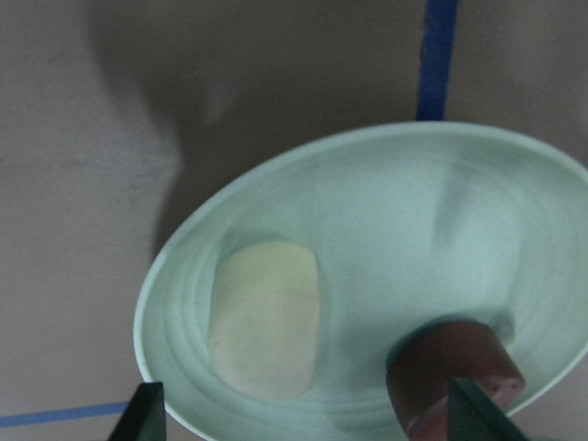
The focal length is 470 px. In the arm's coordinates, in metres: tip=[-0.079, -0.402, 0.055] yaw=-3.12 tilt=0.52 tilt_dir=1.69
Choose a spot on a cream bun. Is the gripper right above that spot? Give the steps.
Cream bun: at (266, 319)
Spot straight below the gripper: (297, 353)
Error right in the picture ≈ -0.011 m
Error up in the picture ≈ 0.015 m
Picture right, in the arm's axes = (cos(yaw), sin(yaw)) = (cos(-3.12), sin(-3.12)) = (-1.000, -0.022)
Picture up, in the arm's axes = (-sin(yaw), cos(yaw)) = (0.022, -1.000)
Move = error right · picture right + error up · picture up = -0.011 · (-1.000, -0.022) + 0.015 · (0.022, -1.000) = (0.011, -0.015) m
Goal = tip + move = (-0.079, -0.402) + (0.011, -0.015) = (-0.068, -0.417) m
Distance to move = √(0.011² + (-0.015)²) = 0.019 m
Lined up (within 0.02 m)? 0.019 < 0.02, so yes
